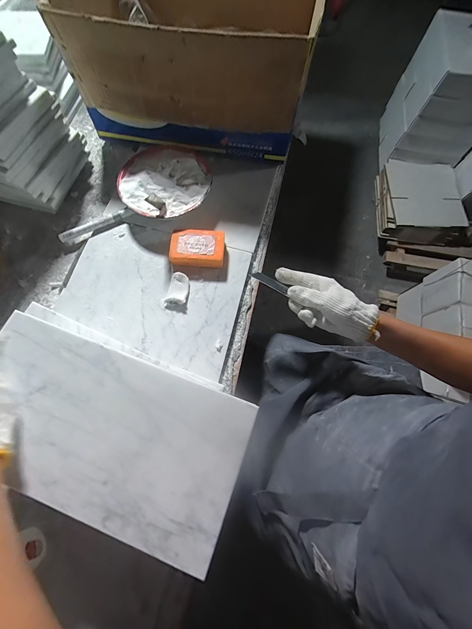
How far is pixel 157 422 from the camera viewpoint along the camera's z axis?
0.266m

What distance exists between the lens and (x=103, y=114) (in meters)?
0.500

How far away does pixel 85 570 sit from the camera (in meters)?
0.327

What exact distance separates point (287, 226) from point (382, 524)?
1.335 m

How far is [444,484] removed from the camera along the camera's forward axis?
0.629 feet

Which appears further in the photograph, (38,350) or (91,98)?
(91,98)

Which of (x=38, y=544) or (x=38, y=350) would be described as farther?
(x=38, y=544)

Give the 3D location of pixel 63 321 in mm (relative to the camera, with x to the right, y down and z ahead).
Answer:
(-247, 10, 362)

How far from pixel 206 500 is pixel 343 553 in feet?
0.618

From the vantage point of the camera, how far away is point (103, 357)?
0.283 m

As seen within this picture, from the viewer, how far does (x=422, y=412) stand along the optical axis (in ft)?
1.128

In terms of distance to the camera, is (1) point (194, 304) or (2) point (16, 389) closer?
(2) point (16, 389)

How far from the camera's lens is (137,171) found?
47.5 centimetres

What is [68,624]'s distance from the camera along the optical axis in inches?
11.91

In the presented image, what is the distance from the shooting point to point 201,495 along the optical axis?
24.7 centimetres

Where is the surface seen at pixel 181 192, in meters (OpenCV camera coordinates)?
(-0.100, -0.224, 0.464)

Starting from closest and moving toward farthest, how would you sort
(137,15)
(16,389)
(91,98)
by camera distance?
1. (16,389)
2. (91,98)
3. (137,15)

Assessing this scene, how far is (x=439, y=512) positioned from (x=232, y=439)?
16.6 cm

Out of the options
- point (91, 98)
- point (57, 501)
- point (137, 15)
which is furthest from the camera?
point (137, 15)

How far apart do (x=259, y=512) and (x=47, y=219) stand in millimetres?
664

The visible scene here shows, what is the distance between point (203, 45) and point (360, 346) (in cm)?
59.4

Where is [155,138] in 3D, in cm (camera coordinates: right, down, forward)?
(-16.9, -36.9, 52.7)

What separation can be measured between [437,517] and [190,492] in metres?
0.196
